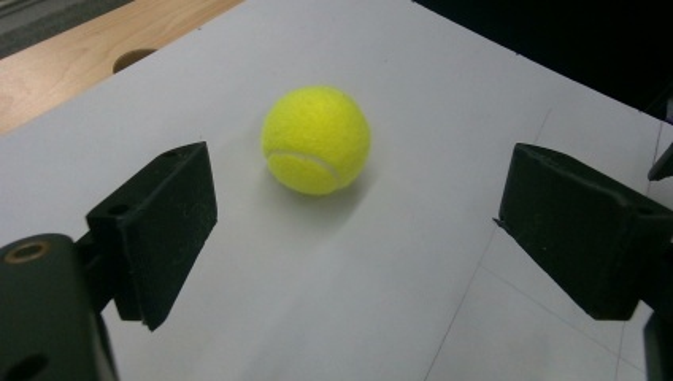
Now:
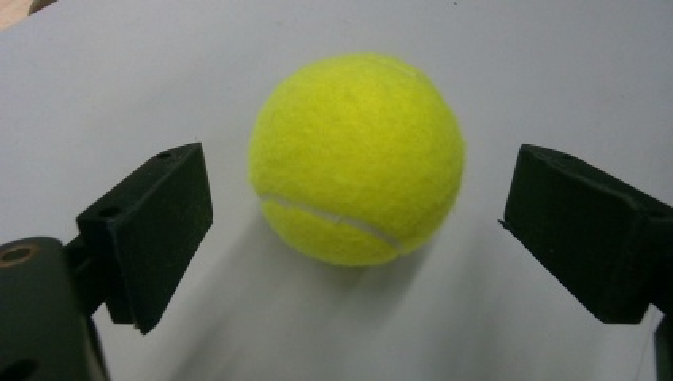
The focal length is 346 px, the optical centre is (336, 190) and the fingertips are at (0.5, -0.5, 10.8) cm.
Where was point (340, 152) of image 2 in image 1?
[306, 125]
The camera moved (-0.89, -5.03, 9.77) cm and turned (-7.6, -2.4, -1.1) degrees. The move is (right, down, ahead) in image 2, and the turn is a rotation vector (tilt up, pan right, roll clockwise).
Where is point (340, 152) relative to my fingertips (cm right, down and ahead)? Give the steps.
In image 1: (306, 125)
Lens distortion: small
With the camera's turn undone = (306, 125) rotated by (7.6, 2.4, 1.1) degrees = (322, 76)
Parallax in y = 76 - 152 = -76 px
Pixels from centre = 76 - 190 = -114 px
Depth = (focal length * move down - pixels from centre * move ahead) / parallax = (346 * (-5.03) - (-114) * 9.77) / (-76) = (-1740.38 - (-1113.78)) / (-76) = -626.6 / (-76) = 8.2 cm
Right of the camera = (x - centre x) * depth / focal length = (340 - 336) * 8.2 / 346 = 0.1 cm
Down from the camera = (y - centre y) * depth / focal length = (152 - 190) * 8.2 / 346 = -0.9 cm
From the fingertips = (right, down, depth) - fingertips = (0.1, -0.9, 8.2) - (0.5, -0.5, 10.8) = (-0.4, -0.4, -2.6) cm
Between the fingers? maybe
